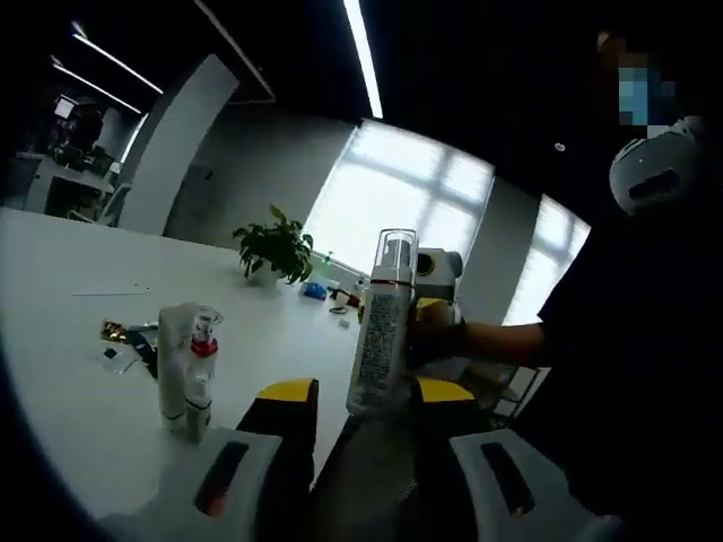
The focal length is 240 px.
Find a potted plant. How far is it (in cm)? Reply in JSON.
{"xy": [275, 251], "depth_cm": 99.0}
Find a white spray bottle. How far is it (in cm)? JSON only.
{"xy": [380, 361], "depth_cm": 12.6}
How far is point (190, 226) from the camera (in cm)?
282.0
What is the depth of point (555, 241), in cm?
217.3
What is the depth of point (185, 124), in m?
1.80
